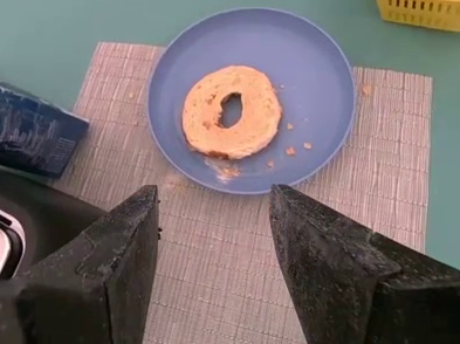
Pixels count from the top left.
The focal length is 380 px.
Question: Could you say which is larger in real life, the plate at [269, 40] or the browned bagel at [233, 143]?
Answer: The plate.

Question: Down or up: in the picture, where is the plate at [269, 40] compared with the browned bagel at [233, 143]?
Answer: Up.

